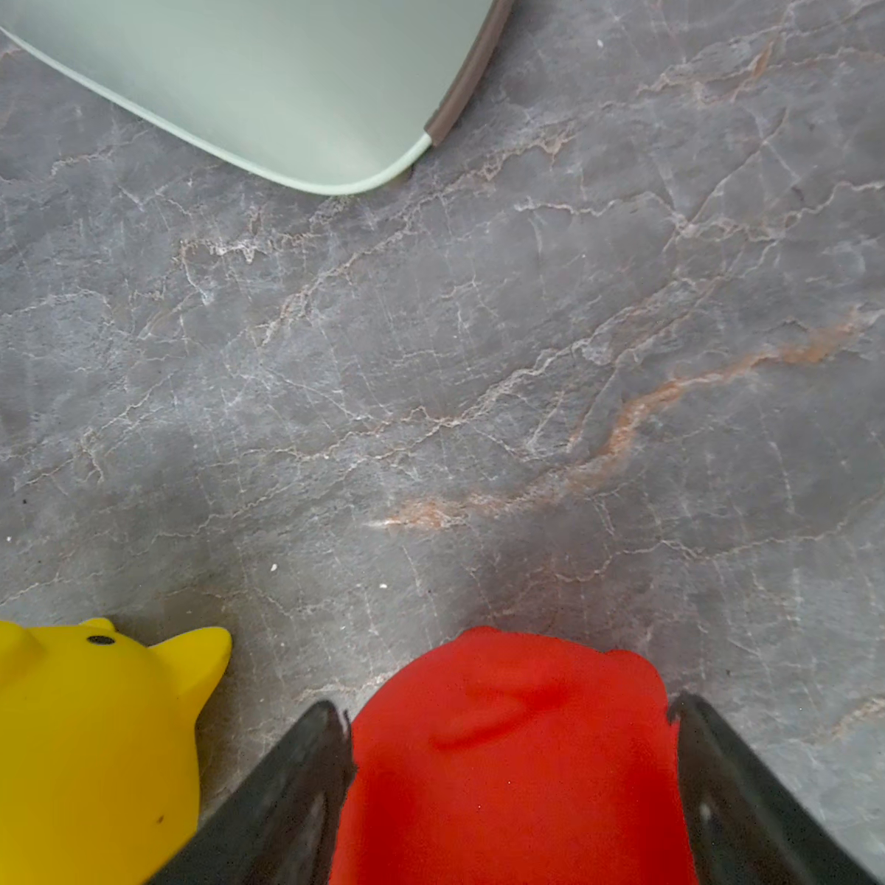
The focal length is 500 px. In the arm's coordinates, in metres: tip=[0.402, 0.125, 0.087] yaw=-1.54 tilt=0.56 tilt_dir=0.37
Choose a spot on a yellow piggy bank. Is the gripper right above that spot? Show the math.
Yellow piggy bank: at (8, 754)
Where the gripper would land: (513, 715)
Offset right in the image: about -0.132 m
Offset up in the image: about -0.023 m
Image right, in the arm's axes = (cos(yaw), sin(yaw)) = (cos(-1.54), sin(-1.54)) = (0.031, -1.000)
Image up, in the arm's axes = (-sin(yaw), cos(yaw)) = (1.000, 0.031)
Move = offset right * image right + offset up * image up = -0.132 * (0.031, -1.000) + (-0.023) * (1.000, 0.031) = (-0.027, 0.131) m
Target = tip + move = (0.402, 0.125) + (-0.027, 0.131) = (0.375, 0.256) m
Length of the move = sqrt((-0.027)^2 + 0.131^2) = 0.134 m
Lined up (within 0.02 m)? 0.134 >= 0.02, so no
